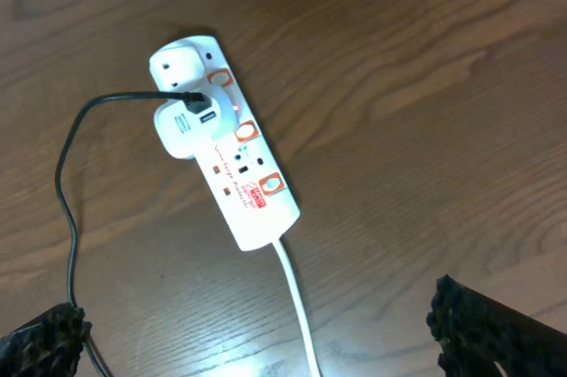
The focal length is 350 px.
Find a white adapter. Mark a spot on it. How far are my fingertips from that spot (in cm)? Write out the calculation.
Where the fingertips would meet: pixel (241, 321), depth ≈ 9.5 cm
White adapter: pixel (213, 134), depth ≈ 29.2 cm
Forward = object depth - fingertip depth = 29.2 - 9.5 = 19.7 cm
Right of the fingertips ≈ -2.4 cm
Down from the fingertips ≈ -8.3 cm
Straight-line distance = √(forward² + right² + down²) = √(19.7² + (-2.4)² + (-8.3)²) = 21.5 cm
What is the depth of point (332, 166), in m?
0.340
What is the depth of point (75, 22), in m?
0.358
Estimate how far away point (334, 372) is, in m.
0.345
